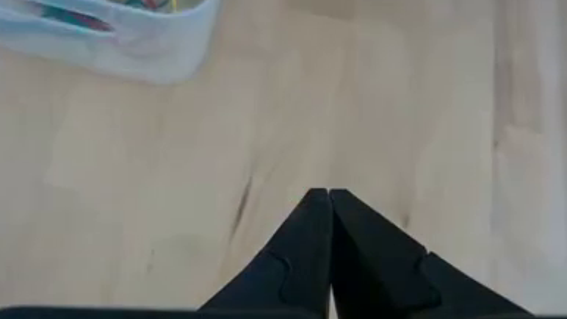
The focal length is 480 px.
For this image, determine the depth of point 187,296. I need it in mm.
226

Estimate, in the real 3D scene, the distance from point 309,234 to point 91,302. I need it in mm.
172

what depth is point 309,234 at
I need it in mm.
81

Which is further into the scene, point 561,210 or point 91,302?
point 561,210

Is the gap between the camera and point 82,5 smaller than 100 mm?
No

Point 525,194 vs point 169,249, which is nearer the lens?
point 169,249

